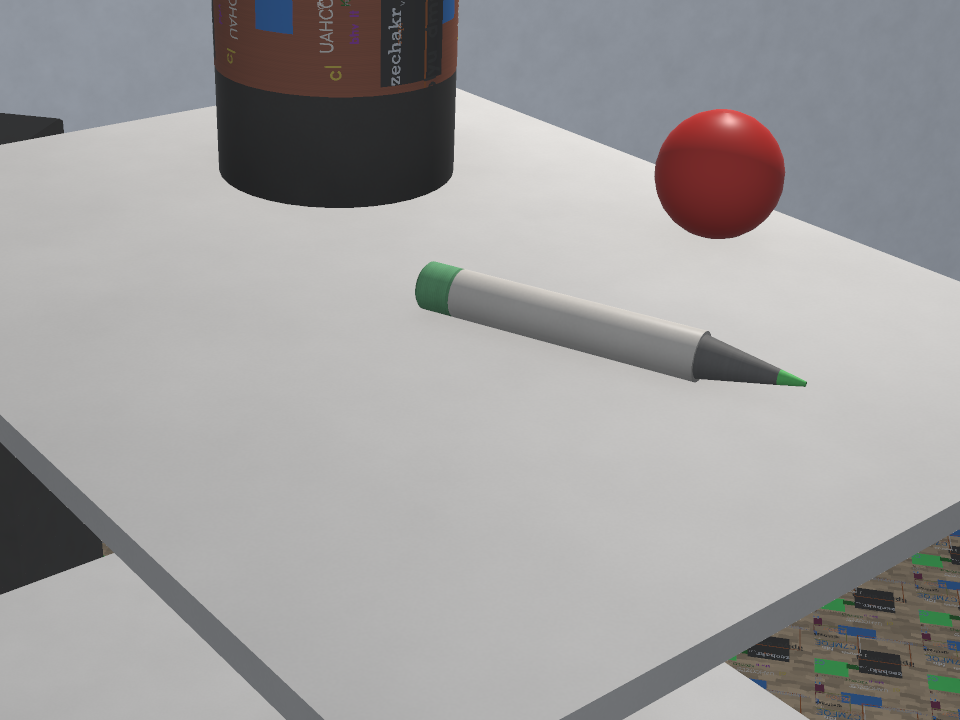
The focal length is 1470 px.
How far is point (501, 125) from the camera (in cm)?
60.9
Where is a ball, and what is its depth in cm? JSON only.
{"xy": [719, 174], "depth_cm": 47.6}
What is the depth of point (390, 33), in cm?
49.4
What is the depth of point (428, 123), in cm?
52.0
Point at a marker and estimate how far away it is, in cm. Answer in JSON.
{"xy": [590, 327], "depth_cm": 41.1}
